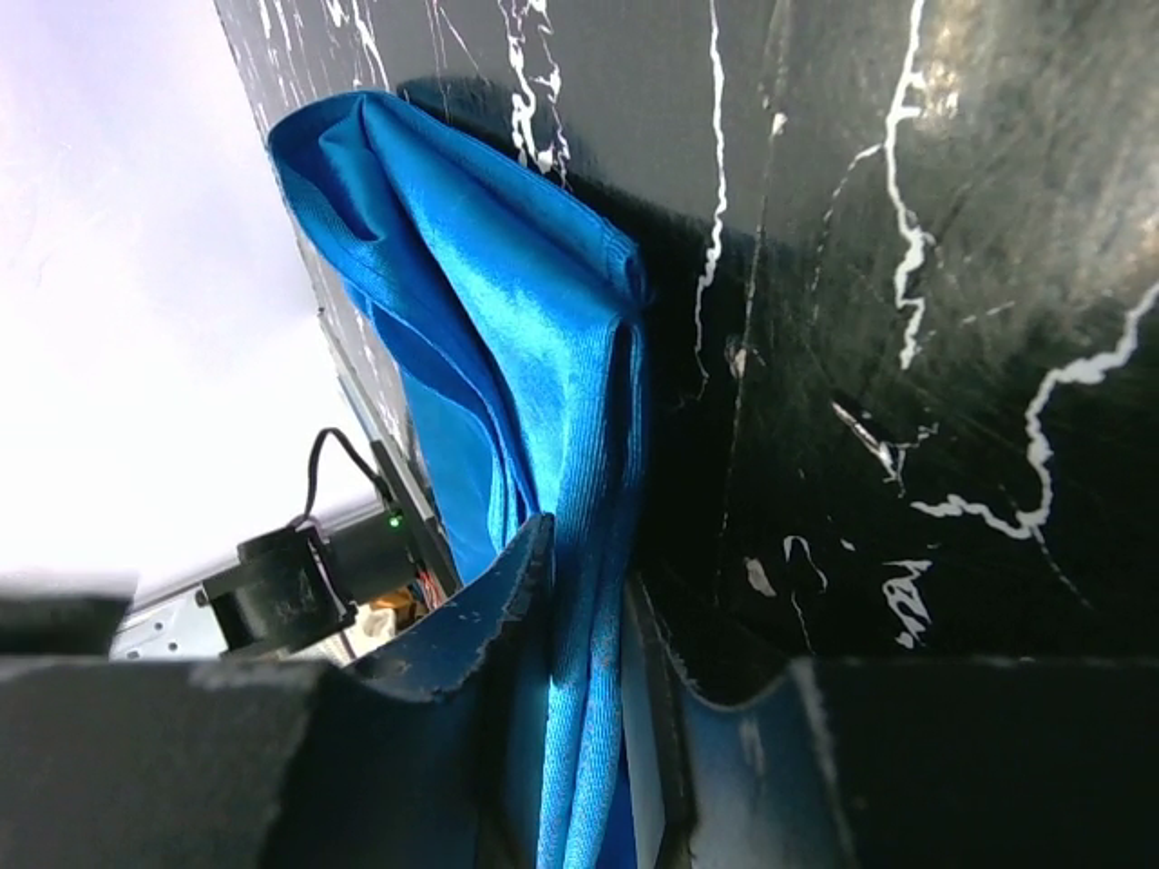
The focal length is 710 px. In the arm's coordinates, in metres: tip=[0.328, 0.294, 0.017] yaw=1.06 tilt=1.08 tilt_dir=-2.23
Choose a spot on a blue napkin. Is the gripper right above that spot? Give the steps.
Blue napkin: at (500, 290)
Spot straight below the gripper: (615, 518)
Error right in the picture ≈ -0.014 m
Error up in the picture ≈ 0.053 m
Picture right, in the arm's axes = (cos(yaw), sin(yaw)) = (cos(1.06), sin(1.06)) = (0.489, 0.872)
Picture up, in the arm's axes = (-sin(yaw), cos(yaw)) = (-0.872, 0.489)
Move = error right × picture right + error up × picture up = -0.014 × (0.489, 0.872) + 0.053 × (-0.872, 0.489) = (-0.053, 0.014) m
New position = tip + move = (0.328, 0.294) + (-0.053, 0.014) = (0.275, 0.308) m
Distance to move = √((-0.053)² + 0.014²) = 0.055 m
Lined up (within 0.02 m)? 0.055 ≥ 0.02, so no
